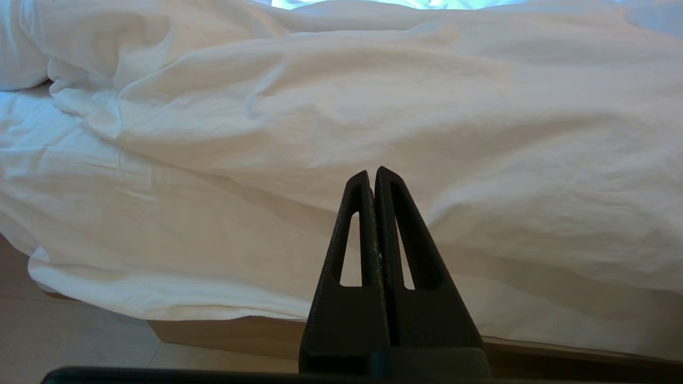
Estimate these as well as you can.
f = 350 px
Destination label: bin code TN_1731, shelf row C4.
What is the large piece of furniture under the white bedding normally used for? It is normally used for sleeping or resting on.
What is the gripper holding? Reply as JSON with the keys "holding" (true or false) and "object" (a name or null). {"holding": false, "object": null}
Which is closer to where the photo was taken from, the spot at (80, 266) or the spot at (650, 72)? the spot at (650, 72)
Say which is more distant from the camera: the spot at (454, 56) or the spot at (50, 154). the spot at (50, 154)
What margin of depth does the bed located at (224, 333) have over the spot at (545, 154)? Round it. approximately 15 in
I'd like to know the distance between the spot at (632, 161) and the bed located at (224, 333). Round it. approximately 27 in
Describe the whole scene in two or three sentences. A bed with rumpled white bedding fills most of the view, with the fabric hanging down over its side. A light-coloured floor shows at the lower left, and a bit of bright bluish light comes in at the top. The black fingers of a gripper point into the scene from the bottom.
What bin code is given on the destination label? The bin code is TN_1731.
